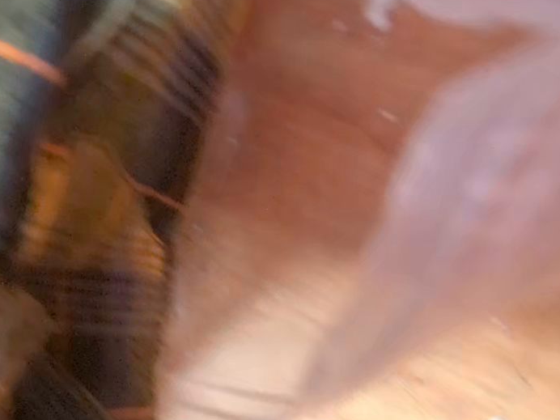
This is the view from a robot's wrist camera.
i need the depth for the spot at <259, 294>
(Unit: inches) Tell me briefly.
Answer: Roughly 7.8 inches from the viewpoint.
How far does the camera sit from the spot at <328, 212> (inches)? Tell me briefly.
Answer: The depth is 7.8 inches.
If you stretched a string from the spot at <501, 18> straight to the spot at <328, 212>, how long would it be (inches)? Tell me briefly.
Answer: Estimated: 2.8 inches.
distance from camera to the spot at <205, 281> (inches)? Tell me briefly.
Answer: Approximately 7.8 inches.
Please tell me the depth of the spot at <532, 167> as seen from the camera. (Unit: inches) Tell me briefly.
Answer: The camera is 7.9 inches from the spot at <532, 167>.
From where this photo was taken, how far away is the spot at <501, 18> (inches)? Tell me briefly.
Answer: Looks like 7.8 inches.
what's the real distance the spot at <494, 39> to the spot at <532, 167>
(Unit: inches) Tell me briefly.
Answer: Around 1.5 inches.
